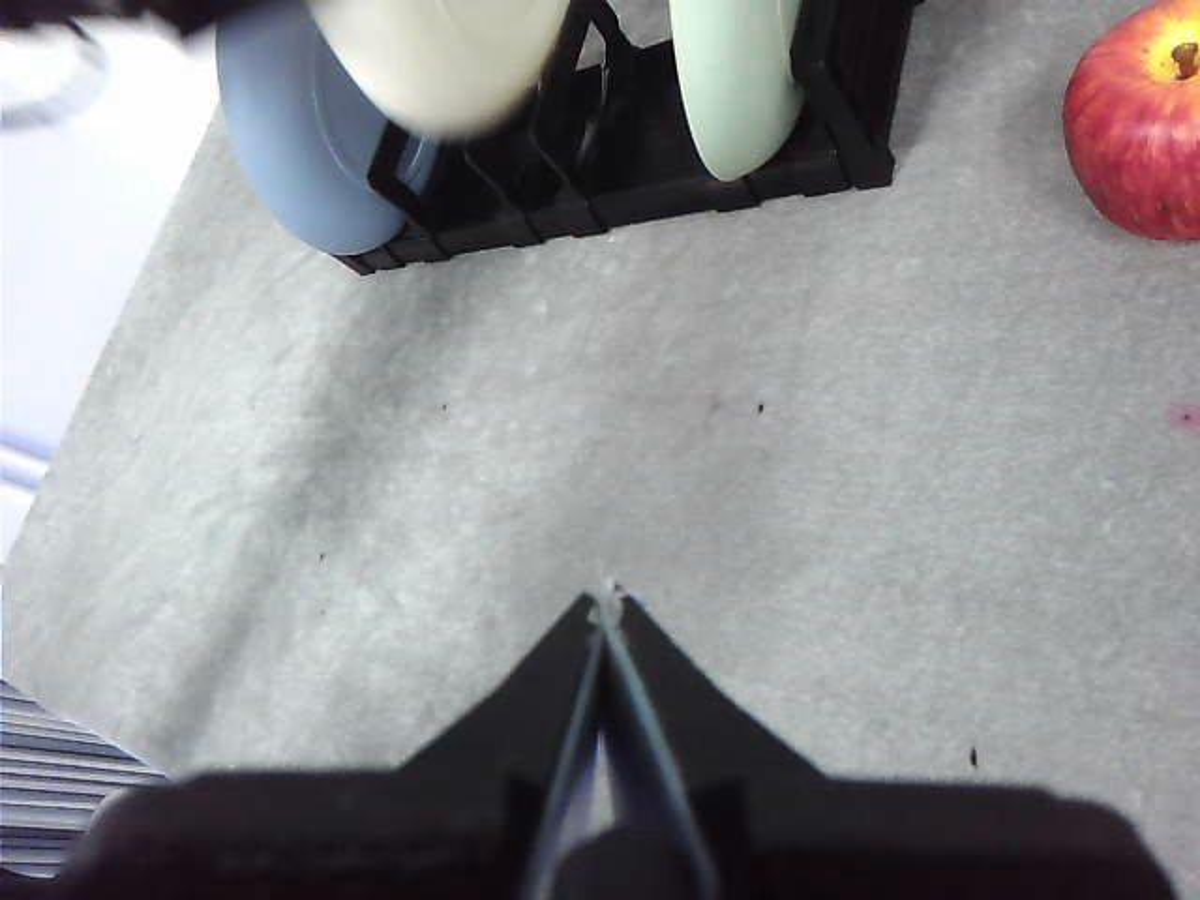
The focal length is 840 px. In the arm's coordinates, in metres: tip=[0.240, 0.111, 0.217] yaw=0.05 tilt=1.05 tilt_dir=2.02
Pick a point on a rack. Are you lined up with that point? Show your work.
Rack: pixel (593, 158)
Where the gripper would land if lowered vertically: (955, 801)
Error right in the image ≈ -0.122 m
Error up in the image ≈ 0.354 m
Image right, in the arm's axes = (cos(yaw), sin(yaw)) = (cos(0.05), sin(0.05)) = (0.999, 0.050)
Image up, in the arm's axes = (-sin(yaw), cos(yaw)) = (-0.050, 0.999)
Move = error right * image right + error up * image up = -0.122 * (0.999, 0.050) + 0.354 * (-0.050, 0.999) = (-0.140, 0.348) m
Target = tip + move = (0.240, 0.111) + (-0.140, 0.348) = (0.100, 0.459) m
Length of the move = sqrt((-0.140)^2 + 0.348^2) = 0.375 m
Lined up (within 0.02 m)? 0.375 >= 0.02, so no
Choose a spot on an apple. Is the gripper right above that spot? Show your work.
Apple: pixel (1131, 107)
Where the gripper would land if lowered vertically: (955, 801)
Error right in the image ≈ 0.112 m
Error up in the image ≈ 0.185 m
Image right, in the arm's axes = (cos(yaw), sin(yaw)) = (cos(0.05), sin(0.05)) = (0.999, 0.050)
Image up, in the arm's axes = (-sin(yaw), cos(yaw)) = (-0.050, 0.999)
Move = error right * image right + error up * image up = 0.112 * (0.999, 0.050) + 0.185 * (-0.050, 0.999) = (0.103, 0.190) m
Target = tip + move = (0.240, 0.111) + (0.103, 0.190) = (0.343, 0.301) m
Length of the move = sqrt(0.103^2 + 0.190^2) = 0.216 m
Lined up (within 0.02 m)? 0.216 >= 0.02, so no
